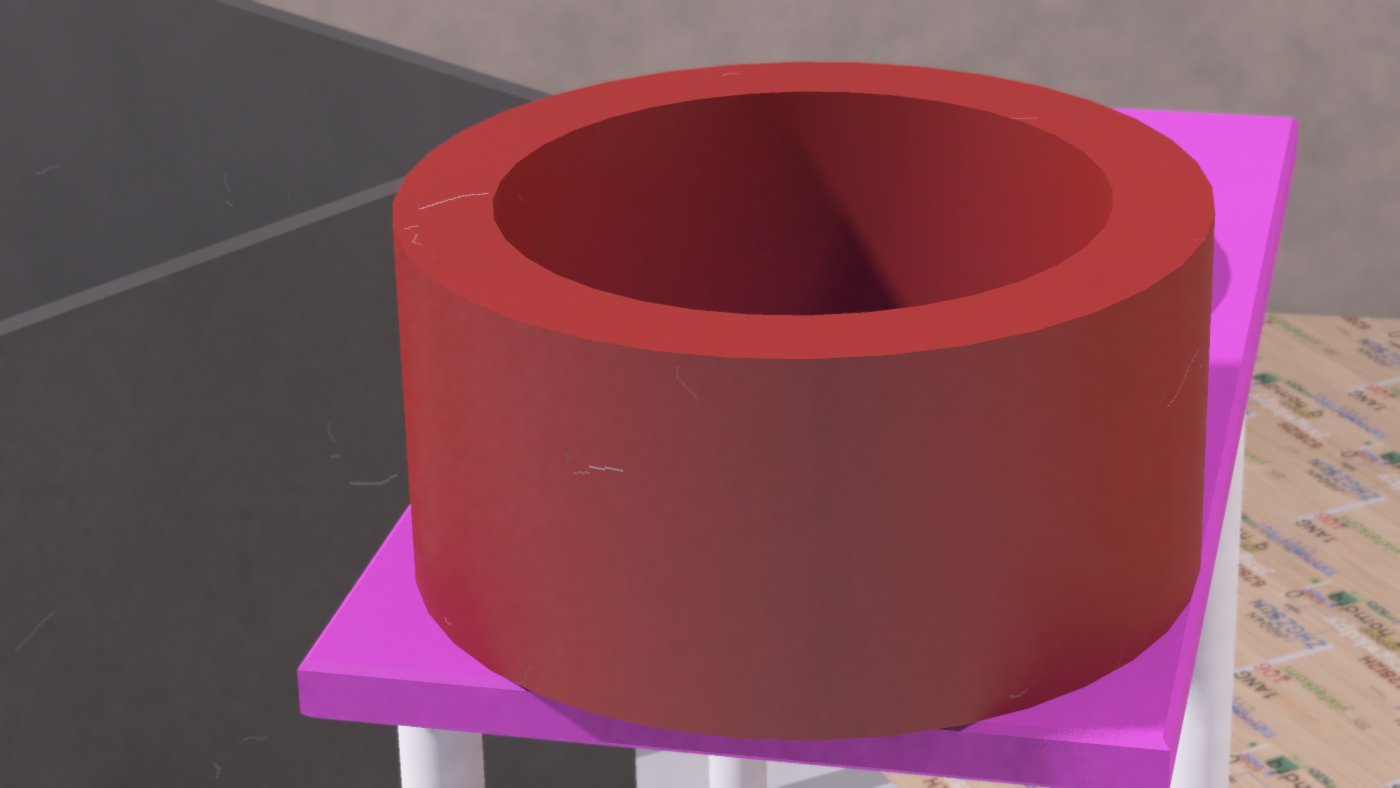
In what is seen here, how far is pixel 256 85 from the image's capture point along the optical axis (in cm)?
87.2

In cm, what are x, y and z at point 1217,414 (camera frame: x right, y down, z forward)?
(7.1, 0.3, 47.9)

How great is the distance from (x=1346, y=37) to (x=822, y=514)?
2.790m

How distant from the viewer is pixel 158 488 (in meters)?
0.721

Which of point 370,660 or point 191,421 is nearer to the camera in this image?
point 370,660

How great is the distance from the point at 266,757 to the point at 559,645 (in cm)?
37.1

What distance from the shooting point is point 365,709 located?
0.421 metres

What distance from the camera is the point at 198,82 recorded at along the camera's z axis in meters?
0.889

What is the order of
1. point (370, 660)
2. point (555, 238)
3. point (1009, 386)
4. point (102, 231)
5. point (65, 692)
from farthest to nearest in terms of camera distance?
point (102, 231) → point (65, 692) → point (555, 238) → point (370, 660) → point (1009, 386)

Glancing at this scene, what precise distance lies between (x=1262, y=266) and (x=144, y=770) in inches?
12.21

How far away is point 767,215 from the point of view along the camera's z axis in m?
0.468

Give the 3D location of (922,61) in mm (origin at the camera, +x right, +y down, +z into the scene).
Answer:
(204, -305, 3182)

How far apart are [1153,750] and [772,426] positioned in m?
0.060

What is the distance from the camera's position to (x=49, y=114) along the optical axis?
0.943 meters

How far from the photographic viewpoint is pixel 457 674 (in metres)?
0.417

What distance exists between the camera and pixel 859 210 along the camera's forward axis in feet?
1.531

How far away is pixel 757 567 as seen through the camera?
0.392m

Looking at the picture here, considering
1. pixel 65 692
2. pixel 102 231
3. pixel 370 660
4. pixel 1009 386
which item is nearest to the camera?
pixel 1009 386

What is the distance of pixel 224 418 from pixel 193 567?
33 millimetres

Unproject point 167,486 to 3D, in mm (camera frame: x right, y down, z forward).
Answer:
(-111, 19, 722)

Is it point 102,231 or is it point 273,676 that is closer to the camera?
point 273,676

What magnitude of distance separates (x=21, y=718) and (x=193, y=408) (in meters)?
0.073

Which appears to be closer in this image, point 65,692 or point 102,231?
point 65,692
